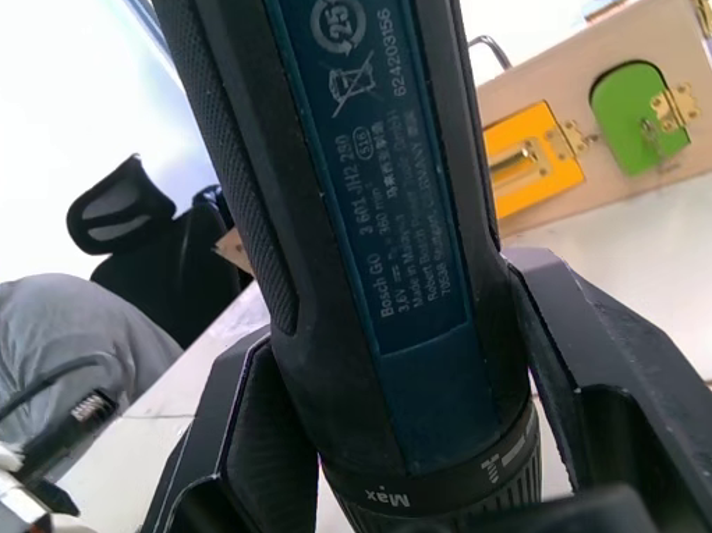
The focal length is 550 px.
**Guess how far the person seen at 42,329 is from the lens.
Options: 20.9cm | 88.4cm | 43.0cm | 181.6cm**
88.4cm

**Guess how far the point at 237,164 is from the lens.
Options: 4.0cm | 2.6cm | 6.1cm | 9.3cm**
6.1cm

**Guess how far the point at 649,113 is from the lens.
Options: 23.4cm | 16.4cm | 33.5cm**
33.5cm

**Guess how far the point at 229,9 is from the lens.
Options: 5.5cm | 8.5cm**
5.5cm

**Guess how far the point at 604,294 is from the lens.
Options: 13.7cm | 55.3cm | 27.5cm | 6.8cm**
6.8cm

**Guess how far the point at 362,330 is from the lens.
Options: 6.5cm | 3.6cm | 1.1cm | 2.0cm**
6.5cm

